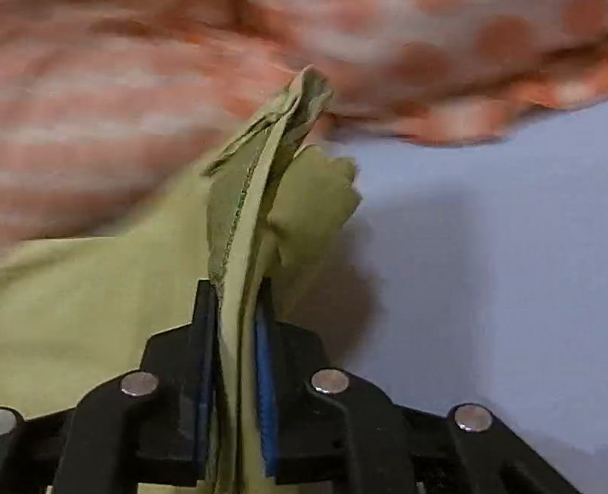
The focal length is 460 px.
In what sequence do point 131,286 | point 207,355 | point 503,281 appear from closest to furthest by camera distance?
point 207,355, point 503,281, point 131,286

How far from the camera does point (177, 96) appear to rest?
0.304m

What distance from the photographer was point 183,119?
30.0 cm

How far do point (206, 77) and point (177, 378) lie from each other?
0.892 ft

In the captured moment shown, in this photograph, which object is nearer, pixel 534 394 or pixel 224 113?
pixel 534 394

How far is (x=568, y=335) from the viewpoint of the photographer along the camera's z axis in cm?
14.8

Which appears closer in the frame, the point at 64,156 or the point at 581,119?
the point at 581,119

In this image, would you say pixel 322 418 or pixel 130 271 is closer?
pixel 322 418

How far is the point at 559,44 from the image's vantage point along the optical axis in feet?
0.614

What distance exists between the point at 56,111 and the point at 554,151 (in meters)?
0.337

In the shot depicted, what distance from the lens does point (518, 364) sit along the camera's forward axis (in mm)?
154

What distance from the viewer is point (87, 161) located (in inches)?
12.21

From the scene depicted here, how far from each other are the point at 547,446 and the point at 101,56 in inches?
14.40

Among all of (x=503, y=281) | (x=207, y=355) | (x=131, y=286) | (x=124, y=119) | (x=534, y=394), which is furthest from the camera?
(x=124, y=119)

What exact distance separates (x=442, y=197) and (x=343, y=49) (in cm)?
8.9

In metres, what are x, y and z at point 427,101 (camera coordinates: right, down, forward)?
(0.066, -0.073, 0.227)

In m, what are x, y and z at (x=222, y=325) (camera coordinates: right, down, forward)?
(-0.019, 0.019, 0.109)

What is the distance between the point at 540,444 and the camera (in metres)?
0.134

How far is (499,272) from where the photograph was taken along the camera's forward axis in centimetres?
17.8

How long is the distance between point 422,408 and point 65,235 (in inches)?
12.31

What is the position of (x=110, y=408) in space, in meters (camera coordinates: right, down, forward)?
(-0.032, 0.029, 0.072)

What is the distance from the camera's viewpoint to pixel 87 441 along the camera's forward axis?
0.211 feet

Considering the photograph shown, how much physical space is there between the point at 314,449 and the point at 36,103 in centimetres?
35.2
